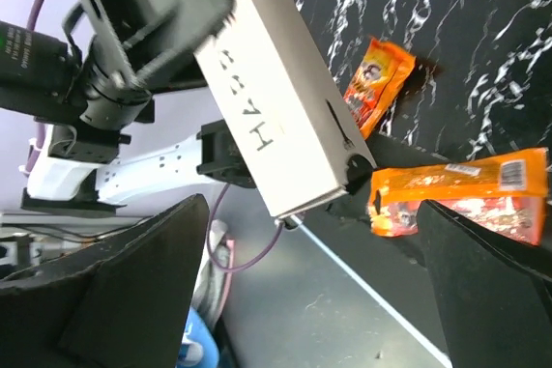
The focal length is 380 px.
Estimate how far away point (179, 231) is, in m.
0.12
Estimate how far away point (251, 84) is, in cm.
19.7
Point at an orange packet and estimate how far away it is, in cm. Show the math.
Location: (388, 65)
Opposite edges: (353, 78), (395, 99)
Size in the image = √((395 − 353)² + (99 − 78)²) = 47 px
Real size ≈ 5.1 cm
Distance from the camera = focal length × real size ÷ size in the image = 380 × 5.1 ÷ 47 = 41.2 cm
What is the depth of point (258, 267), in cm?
64.0
